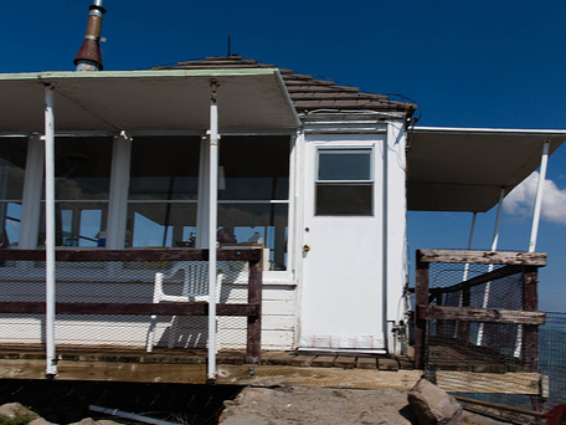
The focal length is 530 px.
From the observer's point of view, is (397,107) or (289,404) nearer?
(289,404)

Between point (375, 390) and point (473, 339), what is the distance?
3029 mm

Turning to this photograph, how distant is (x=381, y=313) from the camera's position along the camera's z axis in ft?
19.0

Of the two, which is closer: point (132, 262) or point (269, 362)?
point (269, 362)

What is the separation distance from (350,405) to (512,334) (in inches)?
70.7

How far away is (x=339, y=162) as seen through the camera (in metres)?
6.16

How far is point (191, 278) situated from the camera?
565 cm

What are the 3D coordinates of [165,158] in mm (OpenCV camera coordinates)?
(-1403, -645, 6359)

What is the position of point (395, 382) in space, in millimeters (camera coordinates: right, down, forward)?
(979, 1478, 4626)

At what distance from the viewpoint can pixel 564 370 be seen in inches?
171

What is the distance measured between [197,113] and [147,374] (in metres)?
2.68

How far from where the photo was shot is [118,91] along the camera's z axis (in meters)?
5.04

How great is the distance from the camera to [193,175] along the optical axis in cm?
627

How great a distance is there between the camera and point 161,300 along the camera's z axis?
5471 millimetres

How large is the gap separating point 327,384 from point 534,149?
12.0 ft

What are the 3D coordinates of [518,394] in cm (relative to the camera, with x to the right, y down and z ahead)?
(202, 156, 458)

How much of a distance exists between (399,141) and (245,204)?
188 cm

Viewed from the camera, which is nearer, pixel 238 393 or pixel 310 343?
pixel 238 393

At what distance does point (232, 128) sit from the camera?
6161mm

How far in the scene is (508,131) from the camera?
5739 mm

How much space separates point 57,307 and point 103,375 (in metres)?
0.78
